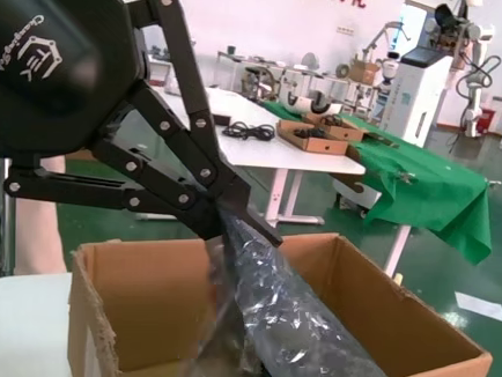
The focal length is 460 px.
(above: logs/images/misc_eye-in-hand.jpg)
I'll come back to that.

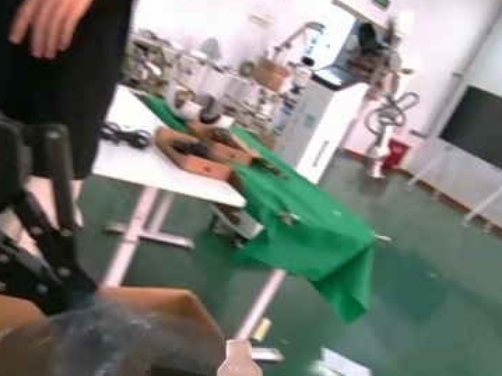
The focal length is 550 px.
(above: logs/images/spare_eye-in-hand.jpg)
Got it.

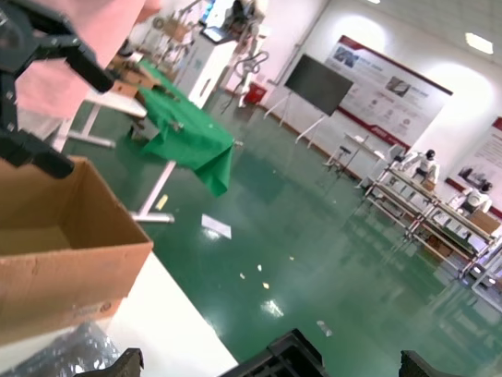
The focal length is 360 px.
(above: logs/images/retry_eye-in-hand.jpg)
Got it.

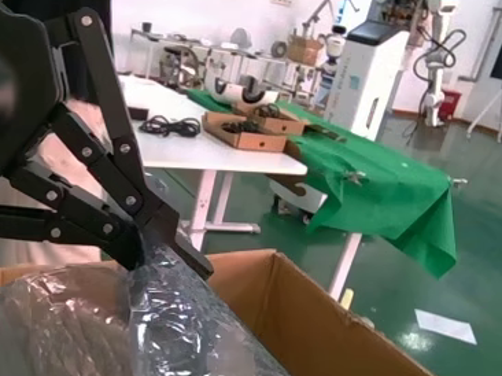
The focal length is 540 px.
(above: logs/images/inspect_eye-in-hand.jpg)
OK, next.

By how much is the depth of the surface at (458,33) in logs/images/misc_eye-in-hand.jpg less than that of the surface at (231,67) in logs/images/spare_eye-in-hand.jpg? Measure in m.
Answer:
3.41 metres
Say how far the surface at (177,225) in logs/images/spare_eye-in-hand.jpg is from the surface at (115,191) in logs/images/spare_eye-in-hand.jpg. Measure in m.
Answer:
0.44 metres
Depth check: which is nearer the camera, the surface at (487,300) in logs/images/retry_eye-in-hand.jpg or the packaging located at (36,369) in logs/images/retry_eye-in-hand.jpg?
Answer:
the packaging located at (36,369) in logs/images/retry_eye-in-hand.jpg
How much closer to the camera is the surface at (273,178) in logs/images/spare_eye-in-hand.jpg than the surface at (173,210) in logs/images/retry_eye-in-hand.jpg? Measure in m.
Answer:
0.47 metres
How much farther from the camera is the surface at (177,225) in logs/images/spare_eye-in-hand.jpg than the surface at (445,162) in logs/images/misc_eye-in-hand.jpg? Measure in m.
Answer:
1.32 metres
